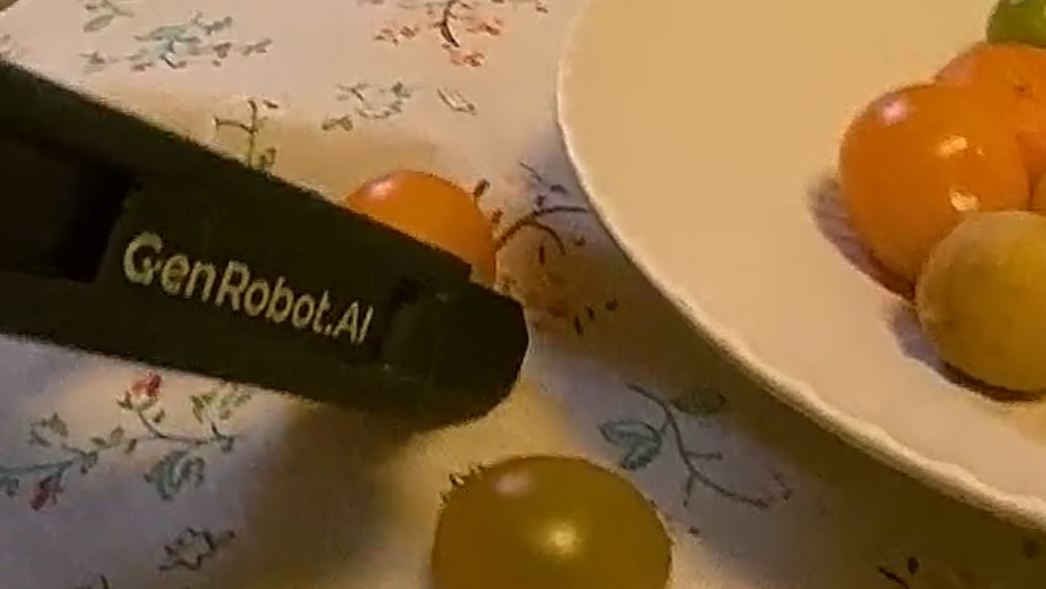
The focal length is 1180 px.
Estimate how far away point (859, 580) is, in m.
0.171
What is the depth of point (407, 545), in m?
0.174
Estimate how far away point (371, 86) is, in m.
0.243
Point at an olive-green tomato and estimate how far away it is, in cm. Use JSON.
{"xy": [551, 561], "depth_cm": 14.9}
